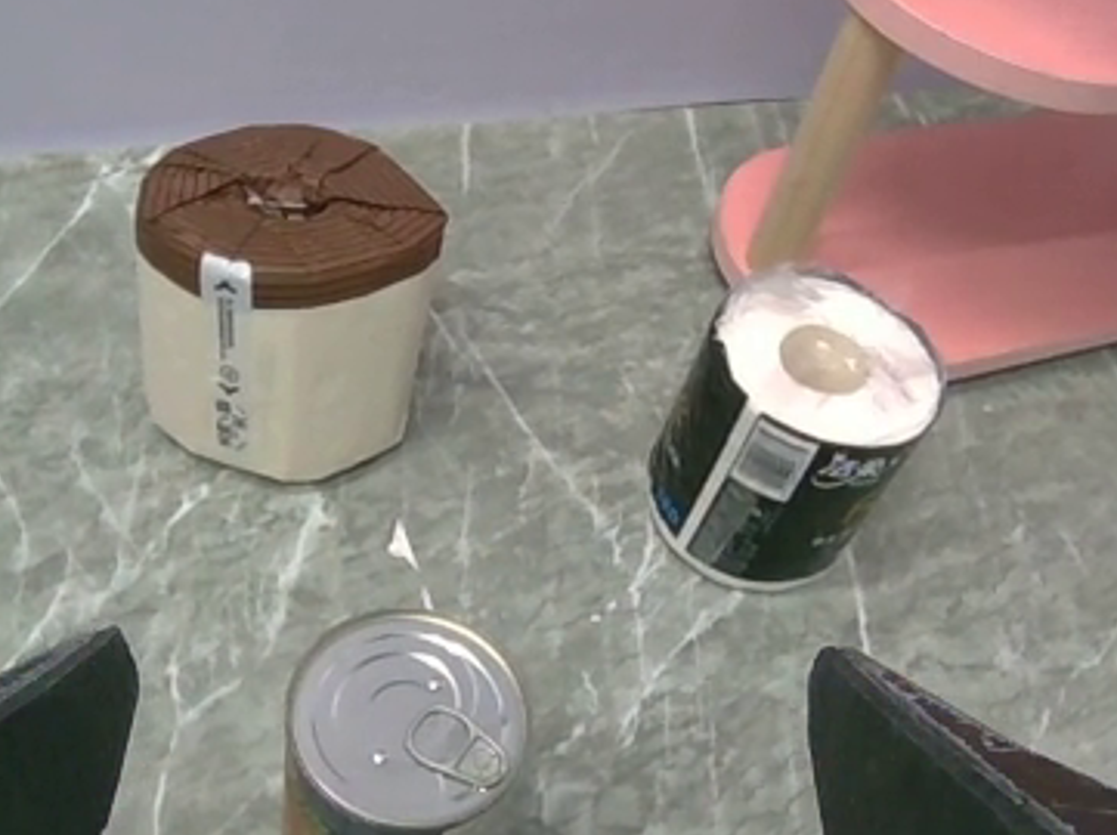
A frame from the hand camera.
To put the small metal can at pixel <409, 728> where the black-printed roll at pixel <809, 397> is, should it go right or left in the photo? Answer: right
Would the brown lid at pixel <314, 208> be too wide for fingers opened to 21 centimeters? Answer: no
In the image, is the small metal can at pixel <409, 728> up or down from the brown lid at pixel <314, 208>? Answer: down
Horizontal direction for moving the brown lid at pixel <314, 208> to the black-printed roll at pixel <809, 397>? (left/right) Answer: right
